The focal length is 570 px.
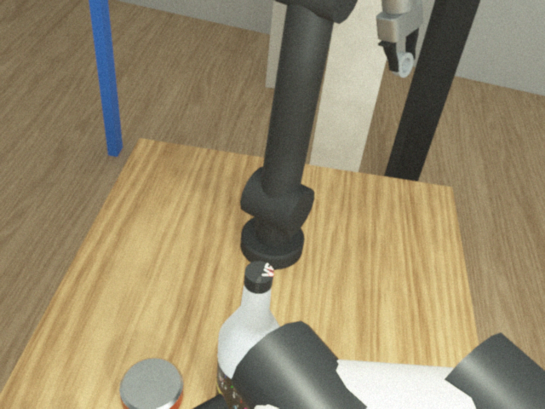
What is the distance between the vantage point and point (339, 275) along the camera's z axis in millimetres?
987

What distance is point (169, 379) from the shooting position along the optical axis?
77.0 centimetres

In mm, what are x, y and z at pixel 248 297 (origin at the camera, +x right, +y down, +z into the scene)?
(-25, 97, 587)

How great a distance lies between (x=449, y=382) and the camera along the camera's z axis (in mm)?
443

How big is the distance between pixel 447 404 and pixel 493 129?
231.8 cm

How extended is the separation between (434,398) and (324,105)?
4.767 ft

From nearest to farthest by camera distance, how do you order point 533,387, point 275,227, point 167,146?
point 533,387 < point 275,227 < point 167,146

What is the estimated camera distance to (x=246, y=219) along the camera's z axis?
107.0cm

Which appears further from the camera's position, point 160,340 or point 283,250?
point 283,250

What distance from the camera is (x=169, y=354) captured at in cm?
83.9

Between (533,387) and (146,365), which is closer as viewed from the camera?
(533,387)

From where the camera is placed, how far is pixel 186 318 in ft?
2.920

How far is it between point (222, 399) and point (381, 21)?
805 mm

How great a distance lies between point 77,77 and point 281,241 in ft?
6.222

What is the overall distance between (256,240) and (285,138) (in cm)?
22.4

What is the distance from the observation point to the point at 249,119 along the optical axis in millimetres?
2404

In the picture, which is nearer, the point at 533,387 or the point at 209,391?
the point at 533,387

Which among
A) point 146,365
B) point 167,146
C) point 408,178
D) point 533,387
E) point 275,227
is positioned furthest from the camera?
point 408,178

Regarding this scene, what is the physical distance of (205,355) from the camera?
0.843m

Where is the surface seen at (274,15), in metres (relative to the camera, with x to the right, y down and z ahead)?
(0.009, -0.794, 2.380)

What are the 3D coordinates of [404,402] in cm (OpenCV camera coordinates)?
(10.3, 15.3, 43.8)

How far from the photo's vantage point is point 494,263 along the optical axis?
1.899 m

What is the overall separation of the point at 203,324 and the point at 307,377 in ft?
1.501
